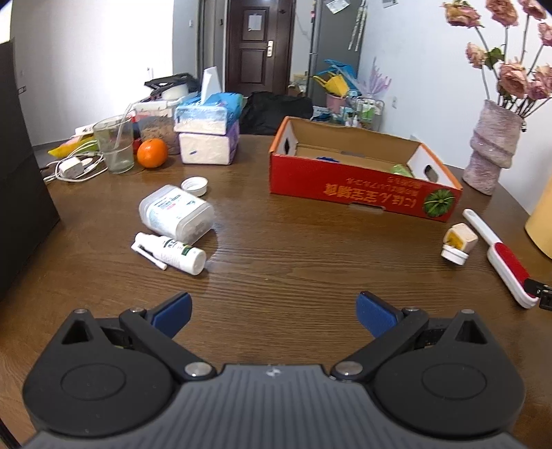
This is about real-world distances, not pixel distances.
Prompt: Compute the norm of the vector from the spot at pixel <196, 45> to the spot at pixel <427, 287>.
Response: 356.2 centimeters

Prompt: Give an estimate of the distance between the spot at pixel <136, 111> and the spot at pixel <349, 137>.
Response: 47.1 centimeters

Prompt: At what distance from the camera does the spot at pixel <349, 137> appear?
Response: 54.0 centimeters

